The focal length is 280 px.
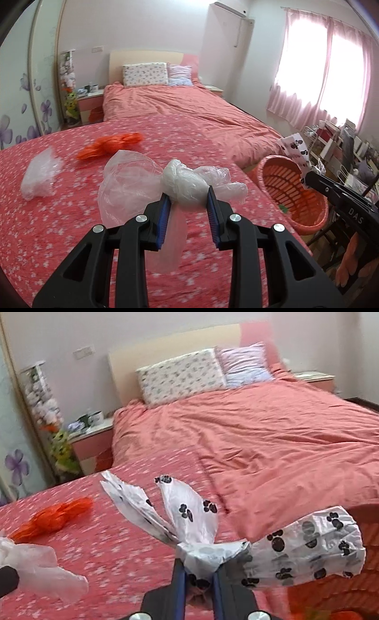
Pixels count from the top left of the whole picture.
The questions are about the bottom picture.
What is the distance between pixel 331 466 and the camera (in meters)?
0.83

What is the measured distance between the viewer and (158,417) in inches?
74.15

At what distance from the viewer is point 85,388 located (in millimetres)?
2329

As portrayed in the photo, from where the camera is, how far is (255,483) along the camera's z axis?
2.799 feet

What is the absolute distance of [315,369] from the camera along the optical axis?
2619 millimetres

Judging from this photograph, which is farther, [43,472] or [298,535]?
[43,472]

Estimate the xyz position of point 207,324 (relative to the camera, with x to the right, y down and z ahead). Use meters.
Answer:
(0.158, -1.309, 2.299)

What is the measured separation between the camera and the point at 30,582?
0.535 feet

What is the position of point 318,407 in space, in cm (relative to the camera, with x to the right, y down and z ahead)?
(73.6, -35.4, 144.8)

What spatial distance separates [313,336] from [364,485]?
242.0 centimetres

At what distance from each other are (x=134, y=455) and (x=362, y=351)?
8.988ft

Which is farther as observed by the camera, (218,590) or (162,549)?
(162,549)

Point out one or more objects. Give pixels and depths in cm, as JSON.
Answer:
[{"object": "white paw-print bag", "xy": [307, 550], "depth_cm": 11.2}]

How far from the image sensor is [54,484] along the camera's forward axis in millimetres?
2533

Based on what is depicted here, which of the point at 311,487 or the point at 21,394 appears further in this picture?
the point at 21,394

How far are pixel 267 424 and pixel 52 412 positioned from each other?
71.22 inches

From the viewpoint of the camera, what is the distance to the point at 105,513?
0.42 meters

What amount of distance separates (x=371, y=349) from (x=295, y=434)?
7.147ft
